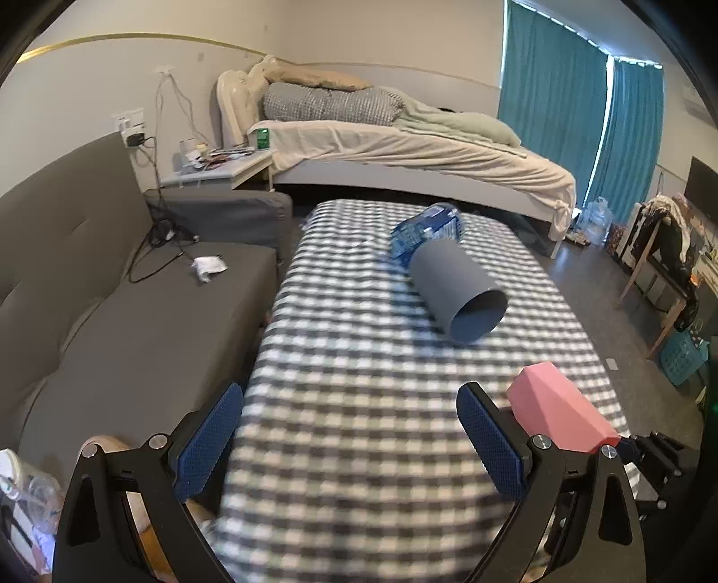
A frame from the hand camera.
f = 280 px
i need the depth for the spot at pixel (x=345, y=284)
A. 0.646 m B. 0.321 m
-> B
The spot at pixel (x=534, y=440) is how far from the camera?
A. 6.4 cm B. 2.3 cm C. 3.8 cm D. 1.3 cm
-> A
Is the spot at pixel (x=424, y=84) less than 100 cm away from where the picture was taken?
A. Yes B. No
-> B
